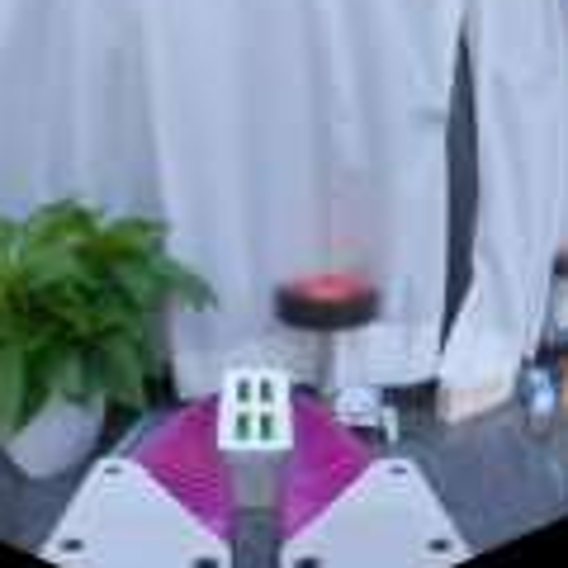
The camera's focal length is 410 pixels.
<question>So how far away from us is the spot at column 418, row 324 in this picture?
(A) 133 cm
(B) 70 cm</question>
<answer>(B)</answer>
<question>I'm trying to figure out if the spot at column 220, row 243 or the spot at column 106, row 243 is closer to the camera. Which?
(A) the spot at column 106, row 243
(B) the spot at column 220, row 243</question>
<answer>(A)</answer>
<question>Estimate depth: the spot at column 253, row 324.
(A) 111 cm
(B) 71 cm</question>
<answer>(B)</answer>
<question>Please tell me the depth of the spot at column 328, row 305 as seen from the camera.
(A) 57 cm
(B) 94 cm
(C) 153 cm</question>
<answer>(A)</answer>
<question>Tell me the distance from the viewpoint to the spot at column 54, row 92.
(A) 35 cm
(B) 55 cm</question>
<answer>(B)</answer>
